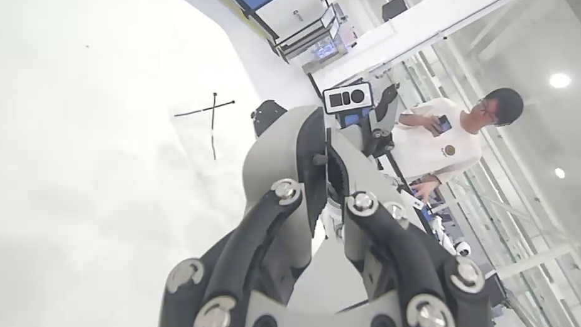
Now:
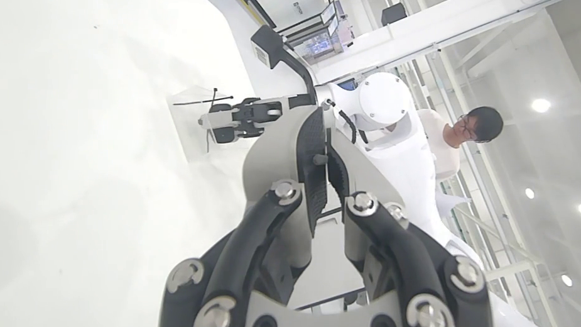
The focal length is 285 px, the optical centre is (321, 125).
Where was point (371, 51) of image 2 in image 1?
[376, 48]
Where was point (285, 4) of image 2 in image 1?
[285, 14]
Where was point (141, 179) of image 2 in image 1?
[147, 194]
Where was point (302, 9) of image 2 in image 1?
[302, 16]
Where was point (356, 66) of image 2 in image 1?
[362, 65]
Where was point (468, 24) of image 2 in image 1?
[472, 7]
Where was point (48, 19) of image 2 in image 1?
[36, 41]
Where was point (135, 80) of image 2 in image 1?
[133, 95]
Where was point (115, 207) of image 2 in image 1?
[120, 224]
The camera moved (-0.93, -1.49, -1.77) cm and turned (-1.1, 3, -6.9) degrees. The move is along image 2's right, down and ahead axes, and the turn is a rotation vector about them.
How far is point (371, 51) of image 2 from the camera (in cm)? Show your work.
Match in image 1: (376, 48)
Lens distortion: small
Without the rotation = (376, 48) rotated by (1.1, -3, 6.9) degrees = (370, 49)
Parallax in y = 49 - 51 = -2 px, too small to triangulate
Estimated depth ≈ 361.6 cm
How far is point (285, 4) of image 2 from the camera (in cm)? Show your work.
Match in image 1: (285, 14)
Lens distortion: small
Without the rotation = (285, 14) rotated by (1.1, -3, 6.9) degrees = (284, 2)
Parallax in y = 2 - 4 = -2 px, too small to triangulate
Estimated depth ≈ 318.0 cm
